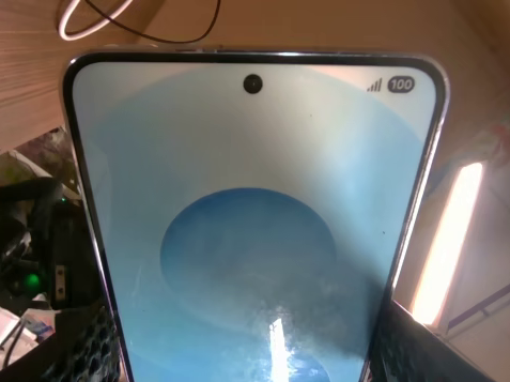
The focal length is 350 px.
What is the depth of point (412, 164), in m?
0.07
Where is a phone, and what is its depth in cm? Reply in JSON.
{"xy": [255, 151], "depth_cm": 6.8}
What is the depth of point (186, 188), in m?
0.07
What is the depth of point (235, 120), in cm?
6.6
